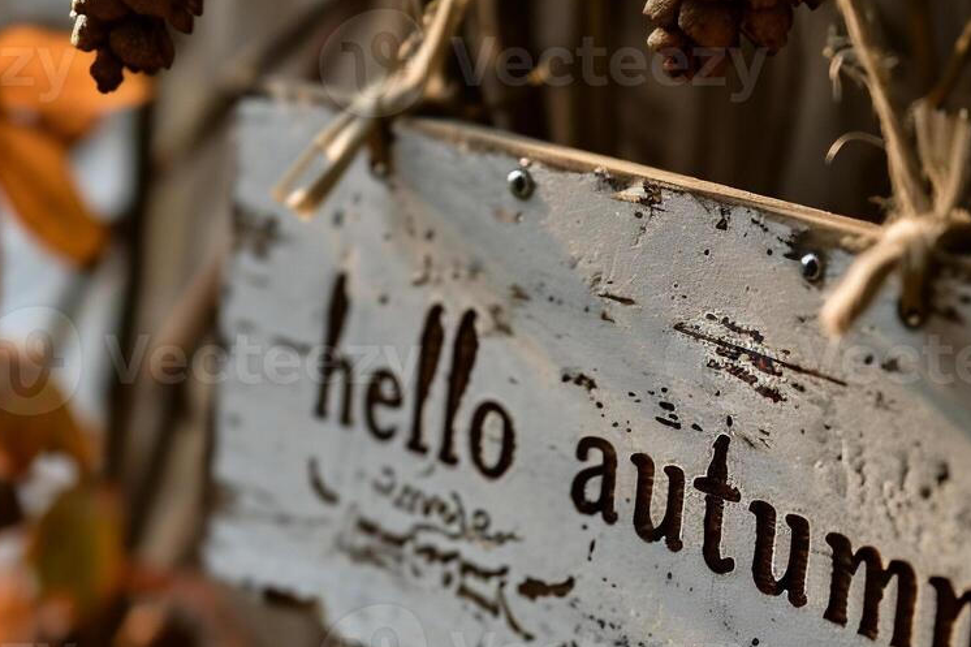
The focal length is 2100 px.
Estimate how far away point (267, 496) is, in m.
0.327
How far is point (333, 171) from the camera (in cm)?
29.6
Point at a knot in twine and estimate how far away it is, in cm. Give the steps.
Location: (911, 221)
Edge pixels: (838, 339), (967, 115)
Apparent size = √((967 − 838)² + (339 − 115)²) = 258 px
True size ≈ 2.9 cm
Depth = focal length × true size ÷ apparent size = 2100 × 2.9 ÷ 258 = 23.6 cm
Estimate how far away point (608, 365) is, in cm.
27.4
